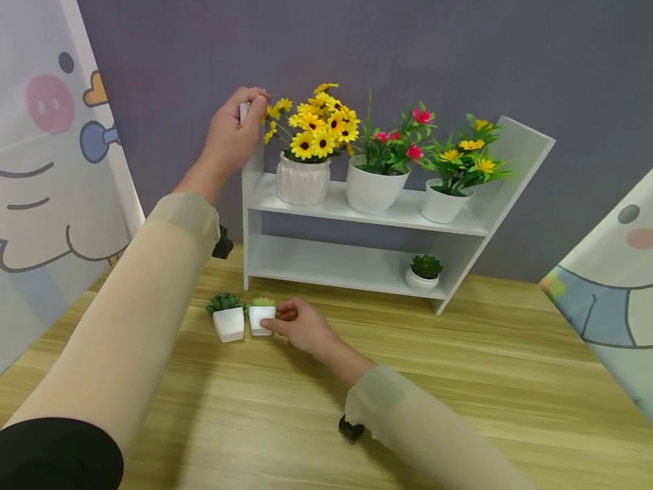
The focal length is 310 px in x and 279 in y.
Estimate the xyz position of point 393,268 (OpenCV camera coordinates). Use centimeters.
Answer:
(14.4, 5.8, 68.8)

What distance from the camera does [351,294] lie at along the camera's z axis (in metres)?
0.665

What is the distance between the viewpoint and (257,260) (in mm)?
663

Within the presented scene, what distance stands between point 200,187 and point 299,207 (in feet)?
0.611

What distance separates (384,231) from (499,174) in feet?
0.807

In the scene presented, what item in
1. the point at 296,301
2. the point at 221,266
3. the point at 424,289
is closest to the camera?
the point at 296,301

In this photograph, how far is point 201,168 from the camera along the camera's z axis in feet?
1.238

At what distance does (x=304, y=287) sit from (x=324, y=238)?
131 mm

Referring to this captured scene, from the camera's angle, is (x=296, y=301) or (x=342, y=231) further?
(x=342, y=231)

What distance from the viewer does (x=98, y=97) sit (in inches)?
19.34

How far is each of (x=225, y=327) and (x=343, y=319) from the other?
0.224m

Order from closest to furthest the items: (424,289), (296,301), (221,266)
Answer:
(296,301), (424,289), (221,266)

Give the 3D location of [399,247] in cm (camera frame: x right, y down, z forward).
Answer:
(16.2, 0.7, 70.3)

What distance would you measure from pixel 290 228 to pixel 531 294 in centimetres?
59.4

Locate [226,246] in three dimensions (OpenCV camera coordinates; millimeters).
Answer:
(-138, 2, 411)

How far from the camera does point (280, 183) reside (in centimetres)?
50.4

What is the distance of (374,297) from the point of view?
0.668 m

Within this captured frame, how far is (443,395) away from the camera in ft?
1.666

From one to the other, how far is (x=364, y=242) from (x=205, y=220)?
0.415 metres

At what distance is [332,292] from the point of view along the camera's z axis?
0.663m

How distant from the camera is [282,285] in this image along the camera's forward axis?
656 millimetres

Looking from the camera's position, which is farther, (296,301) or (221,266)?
(221,266)
